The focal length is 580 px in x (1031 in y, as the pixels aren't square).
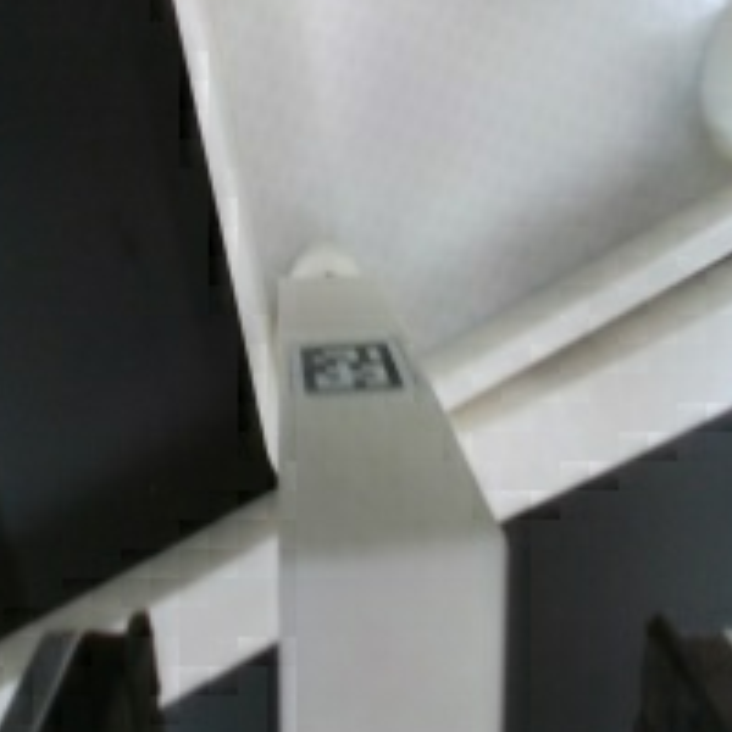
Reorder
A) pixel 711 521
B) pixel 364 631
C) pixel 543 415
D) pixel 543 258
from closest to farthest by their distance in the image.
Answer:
1. pixel 364 631
2. pixel 543 415
3. pixel 543 258
4. pixel 711 521

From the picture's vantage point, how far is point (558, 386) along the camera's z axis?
7.73 inches

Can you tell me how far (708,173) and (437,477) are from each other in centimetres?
17.9

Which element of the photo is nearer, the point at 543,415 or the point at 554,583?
the point at 543,415

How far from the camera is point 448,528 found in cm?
8.2

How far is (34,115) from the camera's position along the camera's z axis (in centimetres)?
20.3

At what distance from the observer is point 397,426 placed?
0.350 feet

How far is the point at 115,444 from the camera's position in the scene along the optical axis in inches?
8.58

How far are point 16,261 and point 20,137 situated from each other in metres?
0.025

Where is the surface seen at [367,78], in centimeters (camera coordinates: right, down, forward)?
(0.1, -5.8, 20.7)

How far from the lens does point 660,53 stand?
21.3 cm

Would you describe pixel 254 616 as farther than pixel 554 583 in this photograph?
No

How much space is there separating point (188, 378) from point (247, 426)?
0.024 m

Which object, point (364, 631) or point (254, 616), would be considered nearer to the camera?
point (364, 631)

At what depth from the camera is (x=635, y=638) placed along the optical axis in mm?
242

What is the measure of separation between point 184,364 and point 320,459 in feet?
0.438

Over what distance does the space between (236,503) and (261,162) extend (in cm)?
7.4

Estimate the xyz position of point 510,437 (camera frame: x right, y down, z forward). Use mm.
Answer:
(49, 14, 197)

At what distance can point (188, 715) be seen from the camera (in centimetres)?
23.2

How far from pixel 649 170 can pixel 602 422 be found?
6.0 centimetres

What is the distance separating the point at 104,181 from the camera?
207 millimetres

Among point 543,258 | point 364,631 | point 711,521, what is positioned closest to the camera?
point 364,631

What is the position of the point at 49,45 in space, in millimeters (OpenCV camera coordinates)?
(-110, -63, 201)
